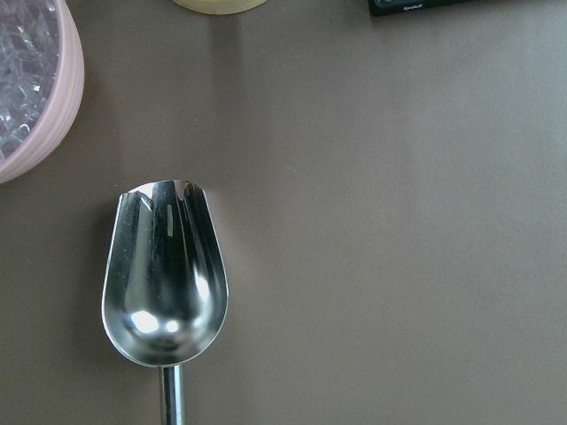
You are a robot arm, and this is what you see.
[request] Less than 19 cm from the camera: is that where the spot at pixel (62, 192) is?
a. No
b. Yes
[reply] a.
[request] Find the depth of the spot at pixel (23, 332).
a. 7.6 cm
b. 3.5 cm
c. 35.3 cm
d. 16.3 cm
[reply] c.
[request] In three-dimensional space, how far apart are the spot at pixel (343, 205) and the spot at pixel (68, 70)?
a. 23.1 cm
b. 13.4 cm
[reply] a.
